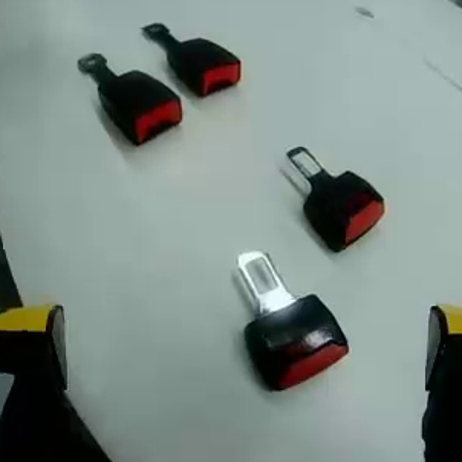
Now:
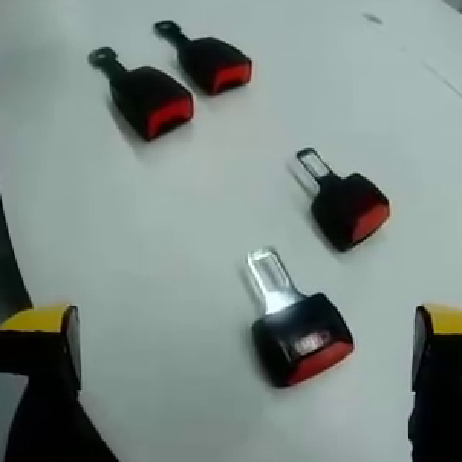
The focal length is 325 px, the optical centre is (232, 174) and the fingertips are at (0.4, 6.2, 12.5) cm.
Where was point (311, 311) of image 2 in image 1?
[303, 313]
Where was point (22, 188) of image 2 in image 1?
[15, 193]
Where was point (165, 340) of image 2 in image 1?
[158, 345]
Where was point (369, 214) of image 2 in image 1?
[362, 213]
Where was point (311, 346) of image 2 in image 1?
[304, 348]
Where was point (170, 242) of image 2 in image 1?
[161, 246]
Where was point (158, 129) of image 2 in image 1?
[147, 133]
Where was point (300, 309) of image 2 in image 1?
[292, 312]
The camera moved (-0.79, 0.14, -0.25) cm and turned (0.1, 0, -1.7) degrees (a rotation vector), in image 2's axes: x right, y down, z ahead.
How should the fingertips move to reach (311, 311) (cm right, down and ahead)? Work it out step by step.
In image 1: (303, 313)
Lens distortion: too large to triangulate
Depth by eye ≈ 18.0 cm
Right of the camera ≈ 4.8 cm
Down from the camera ≈ 8.3 cm
Offset = (right, down, depth) − fingertips = (4.8, 8.3, 18.0) − (0.4, 6.2, 12.5) = (4.4, 2.1, 5.5) cm
Between the fingers? no
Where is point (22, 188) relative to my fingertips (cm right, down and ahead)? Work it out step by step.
In image 1: (15, 193)
Lens distortion: too large to triangulate
Depth by eye ≈ 22.1 cm
Right of the camera ≈ -16.8 cm
Down from the camera ≈ 1.2 cm
Offset = (right, down, depth) − fingertips = (-16.8, 1.2, 22.1) − (0.4, 6.2, 12.5) = (-17.2, -5.0, 9.6) cm
Between the fingers? no
